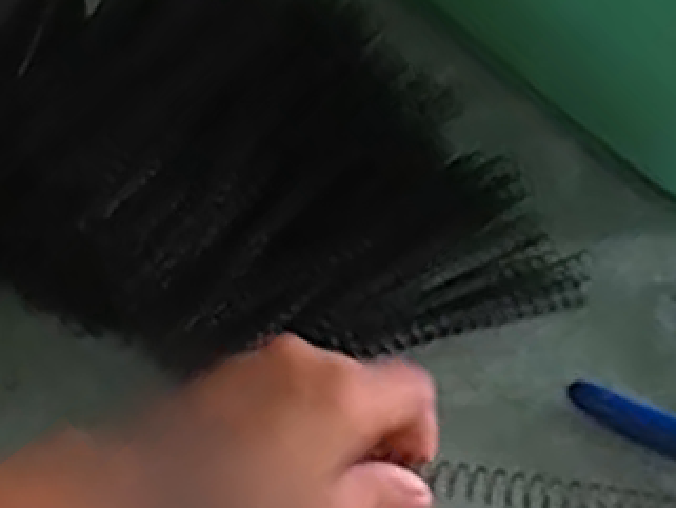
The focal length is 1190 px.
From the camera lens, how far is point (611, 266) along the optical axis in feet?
1.654

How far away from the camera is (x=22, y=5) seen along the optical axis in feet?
1.576

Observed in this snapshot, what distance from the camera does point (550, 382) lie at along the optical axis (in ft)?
1.547

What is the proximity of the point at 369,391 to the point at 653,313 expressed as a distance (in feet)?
0.554

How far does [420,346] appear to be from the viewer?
1.555 ft

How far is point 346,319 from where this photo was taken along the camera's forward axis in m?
0.468

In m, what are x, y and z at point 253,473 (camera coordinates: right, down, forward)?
(-0.025, 0.063, 0.345)

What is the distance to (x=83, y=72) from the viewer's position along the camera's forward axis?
0.464 metres

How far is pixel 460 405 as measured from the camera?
46.3 cm

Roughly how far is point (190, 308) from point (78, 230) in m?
0.052

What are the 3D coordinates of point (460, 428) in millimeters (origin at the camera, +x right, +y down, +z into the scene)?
(44, 65, 460)

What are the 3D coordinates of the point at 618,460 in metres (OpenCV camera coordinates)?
(0.099, 0.074, 0.452)

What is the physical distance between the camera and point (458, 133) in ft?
1.719

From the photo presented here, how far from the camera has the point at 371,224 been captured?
0.489 metres

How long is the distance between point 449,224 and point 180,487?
202 millimetres

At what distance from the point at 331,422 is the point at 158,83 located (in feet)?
0.565

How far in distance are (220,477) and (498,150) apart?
241mm

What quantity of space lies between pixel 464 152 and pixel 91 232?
181 millimetres
